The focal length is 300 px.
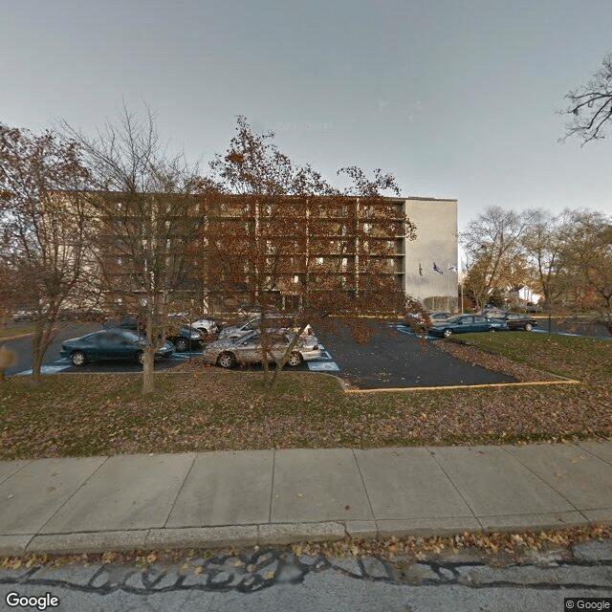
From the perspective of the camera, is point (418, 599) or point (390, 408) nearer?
point (418, 599)

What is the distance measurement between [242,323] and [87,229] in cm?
404

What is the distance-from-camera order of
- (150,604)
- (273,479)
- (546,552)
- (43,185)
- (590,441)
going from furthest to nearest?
1. (43,185)
2. (590,441)
3. (273,479)
4. (546,552)
5. (150,604)

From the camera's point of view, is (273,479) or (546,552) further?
(273,479)

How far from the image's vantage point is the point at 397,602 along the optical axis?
7.66 ft

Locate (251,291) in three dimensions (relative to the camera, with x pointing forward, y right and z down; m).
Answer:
(5.79, -1.04, -0.29)

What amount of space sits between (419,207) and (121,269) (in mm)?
49785

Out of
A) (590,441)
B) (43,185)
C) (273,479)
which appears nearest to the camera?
(273,479)

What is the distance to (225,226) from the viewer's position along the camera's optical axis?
562 cm

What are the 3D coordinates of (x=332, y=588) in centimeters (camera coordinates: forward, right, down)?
(247, 22, 232)

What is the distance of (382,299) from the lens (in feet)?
19.5

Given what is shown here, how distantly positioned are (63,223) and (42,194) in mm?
798

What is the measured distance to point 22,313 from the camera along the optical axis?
6.89 m

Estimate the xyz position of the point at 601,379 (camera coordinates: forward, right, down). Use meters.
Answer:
(7.82, 7.71, 1.90)

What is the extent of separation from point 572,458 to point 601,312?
37.7 feet

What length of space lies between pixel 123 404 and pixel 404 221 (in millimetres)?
7045

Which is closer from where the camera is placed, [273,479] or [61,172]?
[273,479]

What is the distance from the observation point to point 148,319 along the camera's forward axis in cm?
659

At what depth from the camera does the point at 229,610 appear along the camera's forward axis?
2.28 metres

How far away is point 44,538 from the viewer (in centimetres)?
294

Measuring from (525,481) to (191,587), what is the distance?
391 cm

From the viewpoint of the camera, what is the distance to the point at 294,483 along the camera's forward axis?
3740 mm

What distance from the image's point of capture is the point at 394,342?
51.3ft
